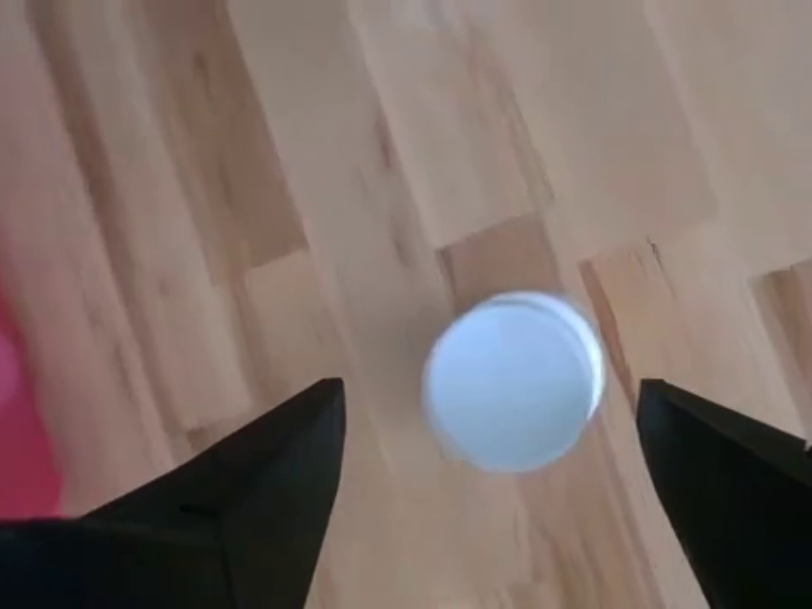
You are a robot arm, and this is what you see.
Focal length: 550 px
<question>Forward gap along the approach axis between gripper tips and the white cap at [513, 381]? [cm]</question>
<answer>0.6 cm</answer>
